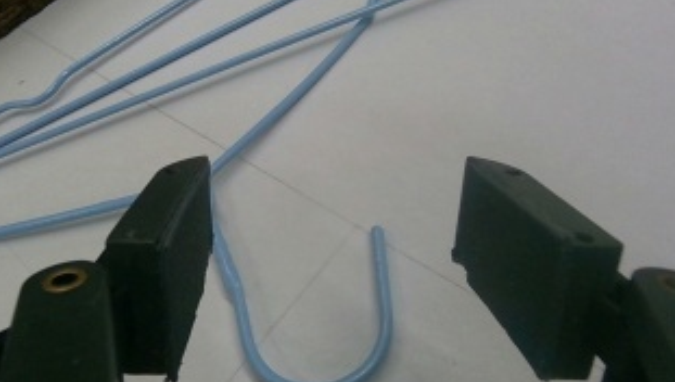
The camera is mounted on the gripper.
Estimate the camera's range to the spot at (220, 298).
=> about 168 millimetres
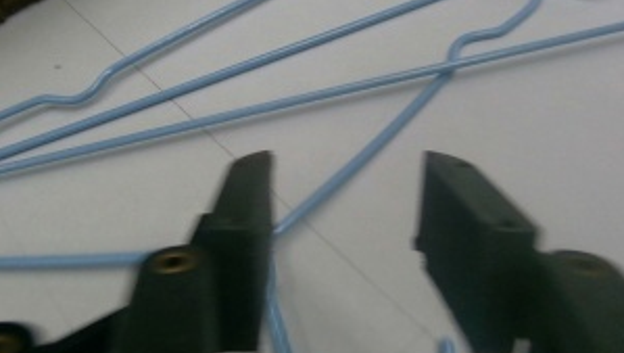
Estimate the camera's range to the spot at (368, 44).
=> about 235 millimetres
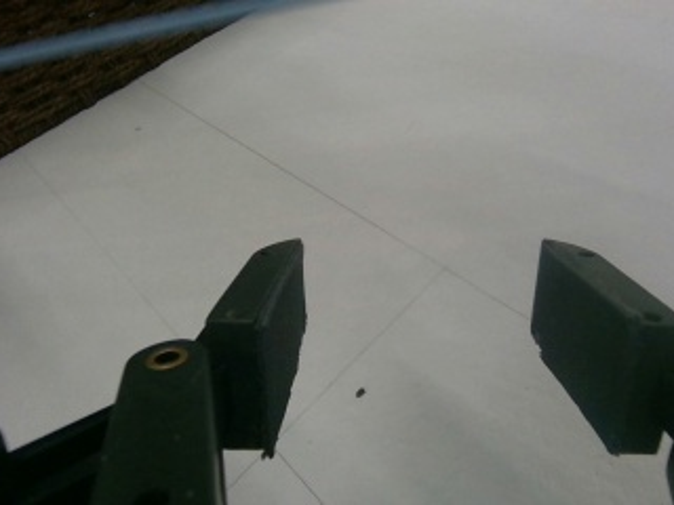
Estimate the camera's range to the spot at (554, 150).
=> about 209 millimetres
